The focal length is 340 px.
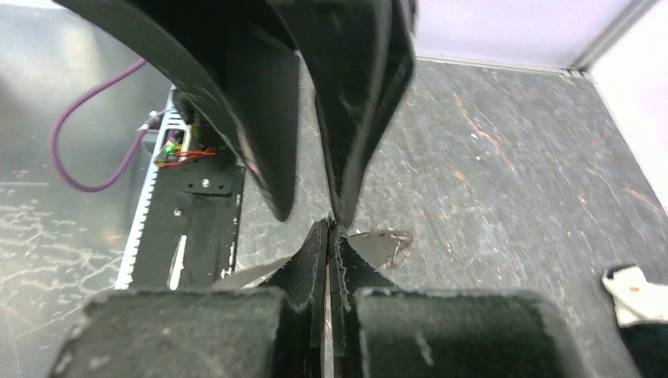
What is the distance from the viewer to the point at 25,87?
50.3cm

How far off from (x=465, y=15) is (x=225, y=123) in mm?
718

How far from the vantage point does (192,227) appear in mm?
436

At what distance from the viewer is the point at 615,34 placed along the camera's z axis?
27.47 inches

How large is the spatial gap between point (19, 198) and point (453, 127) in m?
0.638

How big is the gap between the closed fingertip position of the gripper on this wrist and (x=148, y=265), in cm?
34.4

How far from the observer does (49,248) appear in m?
0.398

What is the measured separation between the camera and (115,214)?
0.430 meters

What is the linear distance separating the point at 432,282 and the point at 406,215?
0.100m

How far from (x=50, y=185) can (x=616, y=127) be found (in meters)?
0.957

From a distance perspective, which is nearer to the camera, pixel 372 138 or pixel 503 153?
pixel 372 138

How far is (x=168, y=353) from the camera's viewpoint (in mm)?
29

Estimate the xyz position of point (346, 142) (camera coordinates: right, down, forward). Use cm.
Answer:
(0.5, -1.5, 11.0)

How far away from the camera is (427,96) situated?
625 millimetres

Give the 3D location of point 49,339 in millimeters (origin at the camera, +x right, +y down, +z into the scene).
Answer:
(-297, 156, 355)

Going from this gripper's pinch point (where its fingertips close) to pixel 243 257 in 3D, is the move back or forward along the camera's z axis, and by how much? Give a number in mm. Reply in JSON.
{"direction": "forward", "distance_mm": 281}

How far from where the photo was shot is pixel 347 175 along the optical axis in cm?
12.4

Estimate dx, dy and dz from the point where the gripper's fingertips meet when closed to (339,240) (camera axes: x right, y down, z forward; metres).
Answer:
(0.004, 0.001, -0.033)

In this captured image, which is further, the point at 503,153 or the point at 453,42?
the point at 453,42

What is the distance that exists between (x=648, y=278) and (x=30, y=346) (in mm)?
801

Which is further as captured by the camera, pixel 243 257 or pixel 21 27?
pixel 21 27

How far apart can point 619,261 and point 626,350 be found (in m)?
0.132

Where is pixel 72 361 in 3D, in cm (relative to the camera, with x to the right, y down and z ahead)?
(-2.2, 1.5, 2.9)

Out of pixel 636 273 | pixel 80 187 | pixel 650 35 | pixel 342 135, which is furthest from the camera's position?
pixel 650 35

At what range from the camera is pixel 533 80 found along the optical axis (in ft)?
2.284

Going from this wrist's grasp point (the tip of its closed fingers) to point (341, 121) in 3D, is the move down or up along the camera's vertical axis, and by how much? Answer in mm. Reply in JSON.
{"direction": "up", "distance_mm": 37}

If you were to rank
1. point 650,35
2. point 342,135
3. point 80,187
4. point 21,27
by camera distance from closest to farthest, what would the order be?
point 342,135 < point 80,187 < point 21,27 < point 650,35
